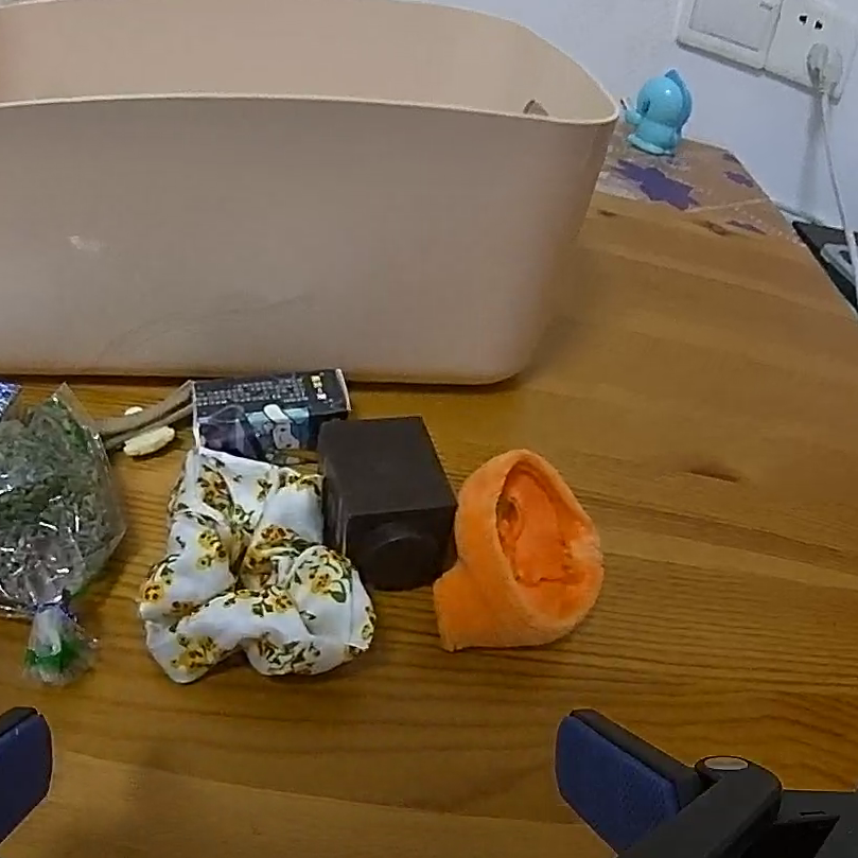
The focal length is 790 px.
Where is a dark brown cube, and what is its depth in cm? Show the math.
Pixel: (386, 484)
Edges: (382, 419), (397, 590)
Apparent span = √((397 − 382)² + (590 − 419)²) = 172 px
Real span ≈ 5.3 cm
Depth = focal length × real span ÷ apparent span = 790 × 5.3 ÷ 172 = 24.3 cm
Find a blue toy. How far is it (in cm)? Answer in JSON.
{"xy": [658, 116], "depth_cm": 52.6}
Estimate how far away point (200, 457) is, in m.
0.247
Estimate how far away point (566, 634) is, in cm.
23.4
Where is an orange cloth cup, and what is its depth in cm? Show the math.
Pixel: (522, 580)
Edges: (512, 451), (522, 645)
Apparent span = √((522 − 512)² + (645 − 451)²) = 194 px
Real span ≈ 5.8 cm
Depth = focal length × real span ÷ apparent span = 790 × 5.8 ÷ 194 = 23.6 cm
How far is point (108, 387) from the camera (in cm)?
29.7
